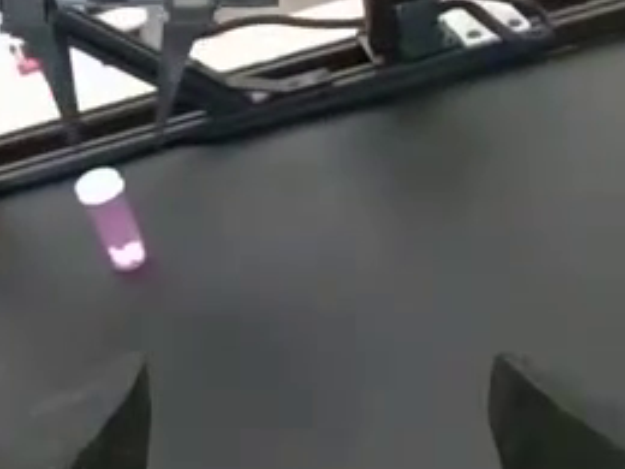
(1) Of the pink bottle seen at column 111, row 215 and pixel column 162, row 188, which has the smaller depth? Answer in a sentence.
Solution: Of the pink bottle seen at column 111, row 215 and pixel column 162, row 188, the lower depth value goes to the pink bottle seen at column 111, row 215.
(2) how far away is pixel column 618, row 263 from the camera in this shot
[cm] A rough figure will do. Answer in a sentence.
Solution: The distance from the camera to pixel column 618, row 263 is 41 cm.
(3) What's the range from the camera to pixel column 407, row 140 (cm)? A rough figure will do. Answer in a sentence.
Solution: Pixel column 407, row 140 sits 53 cm from the camera.
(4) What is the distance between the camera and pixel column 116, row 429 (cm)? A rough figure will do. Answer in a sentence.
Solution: Measured from the camera, pixel column 116, row 429 is 8 cm away.
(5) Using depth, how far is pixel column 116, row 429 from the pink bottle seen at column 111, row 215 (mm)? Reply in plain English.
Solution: Straight-line distance, pixel column 116, row 429 to the pink bottle seen at column 111, row 215: 383 mm.
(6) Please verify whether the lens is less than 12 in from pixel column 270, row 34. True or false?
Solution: false
